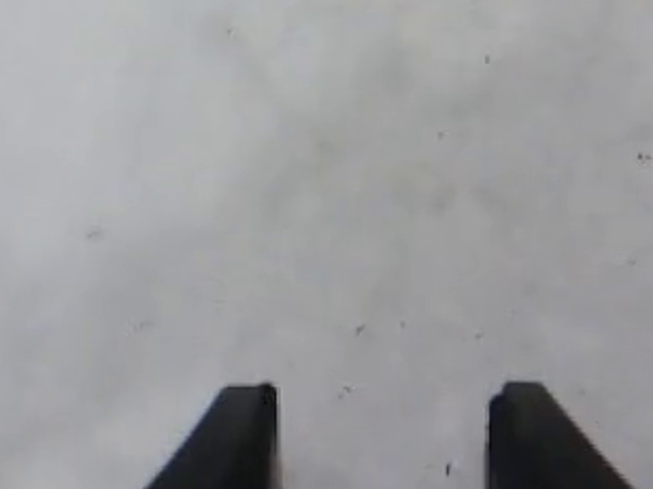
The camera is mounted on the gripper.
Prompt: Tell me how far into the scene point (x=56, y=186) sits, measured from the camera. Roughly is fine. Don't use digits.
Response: thirty-five centimetres

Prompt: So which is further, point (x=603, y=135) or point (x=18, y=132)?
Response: point (x=18, y=132)

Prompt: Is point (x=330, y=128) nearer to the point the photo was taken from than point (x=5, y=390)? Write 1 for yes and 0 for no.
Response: 1

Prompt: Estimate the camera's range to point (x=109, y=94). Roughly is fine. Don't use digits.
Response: thirty-four centimetres

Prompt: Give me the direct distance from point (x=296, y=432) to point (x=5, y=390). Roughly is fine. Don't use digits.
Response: twelve centimetres

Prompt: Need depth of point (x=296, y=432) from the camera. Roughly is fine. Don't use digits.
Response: twenty-eight centimetres

